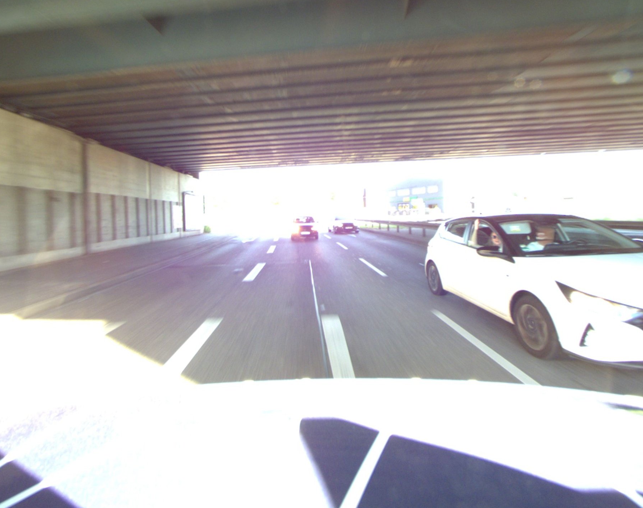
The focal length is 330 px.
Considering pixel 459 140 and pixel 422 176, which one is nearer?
pixel 459 140

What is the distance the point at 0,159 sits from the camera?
27.6 ft

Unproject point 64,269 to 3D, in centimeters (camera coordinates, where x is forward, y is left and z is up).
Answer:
(991, 800, -46)

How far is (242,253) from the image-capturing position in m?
14.7

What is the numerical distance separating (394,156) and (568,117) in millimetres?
9126

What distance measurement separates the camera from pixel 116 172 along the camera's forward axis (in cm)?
1399

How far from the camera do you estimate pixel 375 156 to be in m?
20.1

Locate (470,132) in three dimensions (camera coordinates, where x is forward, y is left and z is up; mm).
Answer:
(14529, -6738, 5541)

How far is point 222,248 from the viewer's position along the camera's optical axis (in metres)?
17.5

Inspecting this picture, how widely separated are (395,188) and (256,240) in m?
57.6

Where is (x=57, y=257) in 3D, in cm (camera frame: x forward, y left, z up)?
(1070, 892, -8)

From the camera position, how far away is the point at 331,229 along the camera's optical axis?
2455cm

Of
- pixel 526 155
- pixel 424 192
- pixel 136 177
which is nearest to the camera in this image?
pixel 136 177

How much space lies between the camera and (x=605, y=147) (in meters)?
19.8

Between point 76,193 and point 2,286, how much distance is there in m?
5.08

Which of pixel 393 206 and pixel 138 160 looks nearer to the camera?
pixel 138 160

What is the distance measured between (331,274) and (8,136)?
10.0 meters

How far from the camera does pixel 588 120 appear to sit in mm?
13186

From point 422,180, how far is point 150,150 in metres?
58.2

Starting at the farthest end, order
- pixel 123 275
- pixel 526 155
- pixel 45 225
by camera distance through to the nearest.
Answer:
pixel 526 155 > pixel 45 225 > pixel 123 275

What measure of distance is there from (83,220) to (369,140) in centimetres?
1272

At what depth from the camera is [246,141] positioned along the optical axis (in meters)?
14.6

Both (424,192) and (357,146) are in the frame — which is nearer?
(357,146)
